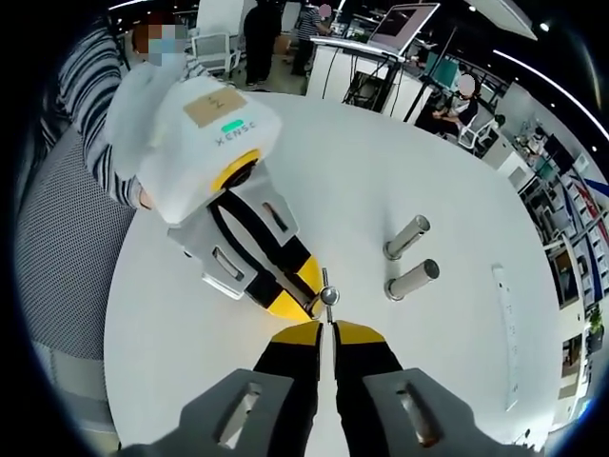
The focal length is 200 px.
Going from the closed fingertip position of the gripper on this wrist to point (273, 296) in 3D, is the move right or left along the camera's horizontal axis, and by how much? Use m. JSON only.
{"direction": "left", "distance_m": 0.035}

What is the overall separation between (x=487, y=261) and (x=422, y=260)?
0.178 m

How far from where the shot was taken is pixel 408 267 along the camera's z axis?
0.225 meters

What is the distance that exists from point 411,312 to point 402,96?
80.08 inches

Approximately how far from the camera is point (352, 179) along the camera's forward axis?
0.283 metres

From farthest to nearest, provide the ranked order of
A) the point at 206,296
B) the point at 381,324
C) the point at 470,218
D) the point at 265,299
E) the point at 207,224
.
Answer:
1. the point at 470,218
2. the point at 381,324
3. the point at 206,296
4. the point at 265,299
5. the point at 207,224

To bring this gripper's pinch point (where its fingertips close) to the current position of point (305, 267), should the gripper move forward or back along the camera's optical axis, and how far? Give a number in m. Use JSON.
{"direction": "forward", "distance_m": 0.031}

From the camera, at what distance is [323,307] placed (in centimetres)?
14.9

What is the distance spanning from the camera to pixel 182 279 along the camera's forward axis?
6.40 inches

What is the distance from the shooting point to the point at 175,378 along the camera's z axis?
111mm

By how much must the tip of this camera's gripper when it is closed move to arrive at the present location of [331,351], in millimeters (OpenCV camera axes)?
(9, 46, 35)

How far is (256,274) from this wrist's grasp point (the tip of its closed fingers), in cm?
5.7

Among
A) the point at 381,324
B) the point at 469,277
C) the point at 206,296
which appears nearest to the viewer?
the point at 206,296

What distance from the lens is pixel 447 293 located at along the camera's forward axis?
0.709 ft

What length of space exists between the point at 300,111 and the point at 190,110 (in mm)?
379

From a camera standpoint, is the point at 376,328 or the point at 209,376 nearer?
the point at 209,376

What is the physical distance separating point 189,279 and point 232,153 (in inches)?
6.10

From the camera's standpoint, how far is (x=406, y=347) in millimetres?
172

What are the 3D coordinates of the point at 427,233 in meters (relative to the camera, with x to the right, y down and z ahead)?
(0.161, 0.001, 0.262)

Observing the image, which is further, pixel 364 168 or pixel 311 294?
pixel 364 168

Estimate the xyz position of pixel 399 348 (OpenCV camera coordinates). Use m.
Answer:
(0.085, 0.119, 0.170)

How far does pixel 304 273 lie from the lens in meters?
0.154

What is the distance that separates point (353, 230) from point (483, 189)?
1.561 feet

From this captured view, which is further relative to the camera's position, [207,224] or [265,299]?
[265,299]

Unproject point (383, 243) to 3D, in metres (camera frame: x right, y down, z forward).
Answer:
(0.080, 0.012, 0.235)

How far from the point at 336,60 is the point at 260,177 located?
1.957m

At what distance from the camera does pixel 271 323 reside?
164mm
